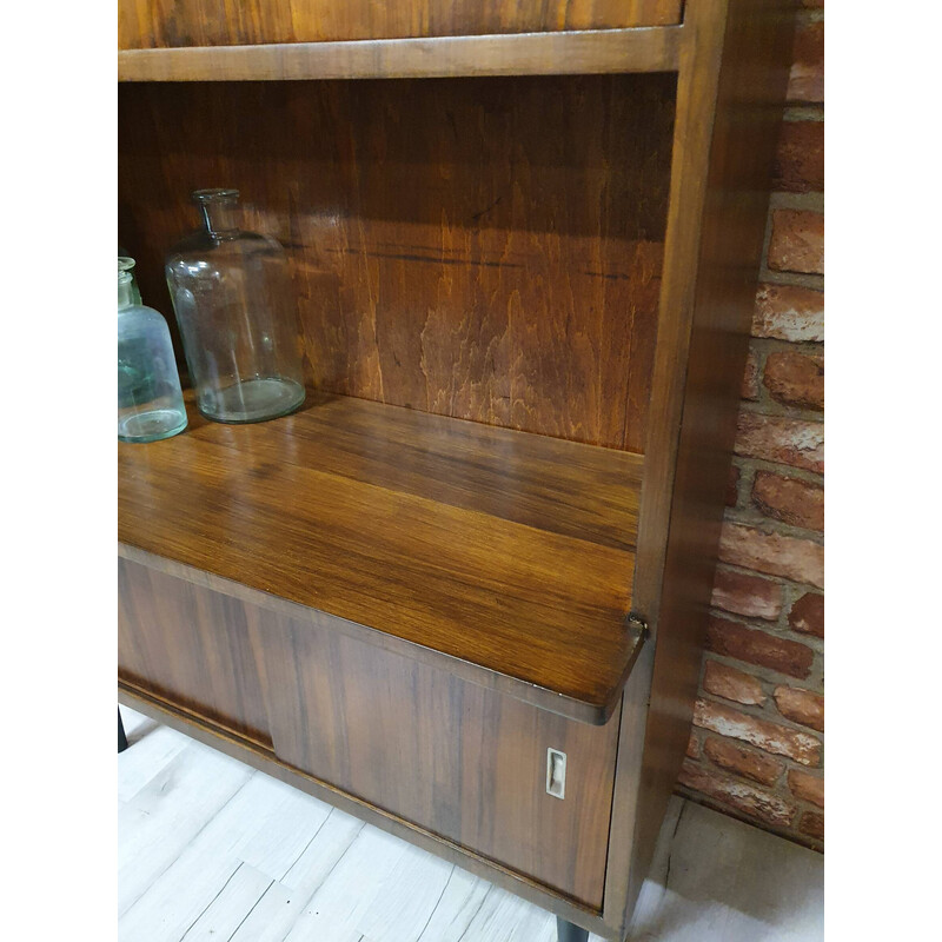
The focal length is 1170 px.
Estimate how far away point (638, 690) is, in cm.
118.3
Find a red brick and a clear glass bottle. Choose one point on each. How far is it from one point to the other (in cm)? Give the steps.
Red brick: pixel (757, 732), depth ≈ 152.6 cm
Clear glass bottle: pixel (237, 317), depth ≈ 146.3 cm
Difference across the image ≈ 85.6 cm
Depth difference = 152.6 - 146.3 = 6.3 cm
Straight-line distance = sqrt(difference across the image^2 + depth difference^2) = sqrt(85.6^2 + 6.3^2) = 85.8 cm
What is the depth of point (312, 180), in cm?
138.4
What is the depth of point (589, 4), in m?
0.937
